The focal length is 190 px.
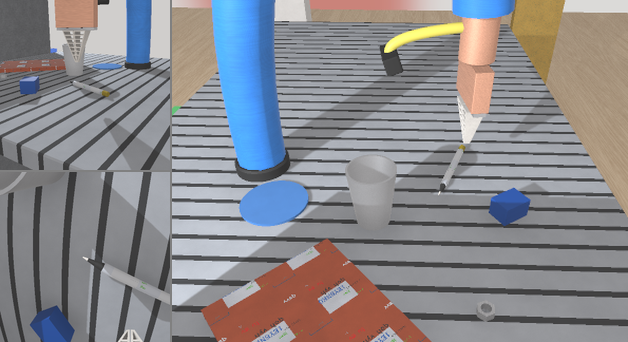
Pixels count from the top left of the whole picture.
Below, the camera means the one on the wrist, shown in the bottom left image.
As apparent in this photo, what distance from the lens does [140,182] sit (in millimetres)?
173

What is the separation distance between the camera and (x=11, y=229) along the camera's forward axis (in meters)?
0.222

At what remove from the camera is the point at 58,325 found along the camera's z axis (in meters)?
0.225

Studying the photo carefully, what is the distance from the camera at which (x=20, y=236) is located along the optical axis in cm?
22.3

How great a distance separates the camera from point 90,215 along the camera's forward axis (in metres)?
0.196

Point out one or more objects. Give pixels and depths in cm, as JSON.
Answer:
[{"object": "block", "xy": [53, 327], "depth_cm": 21.9}, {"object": "marker", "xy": [142, 286], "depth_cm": 19.6}]

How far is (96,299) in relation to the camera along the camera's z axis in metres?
0.227

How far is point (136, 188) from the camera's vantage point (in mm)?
176

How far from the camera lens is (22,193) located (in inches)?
8.08
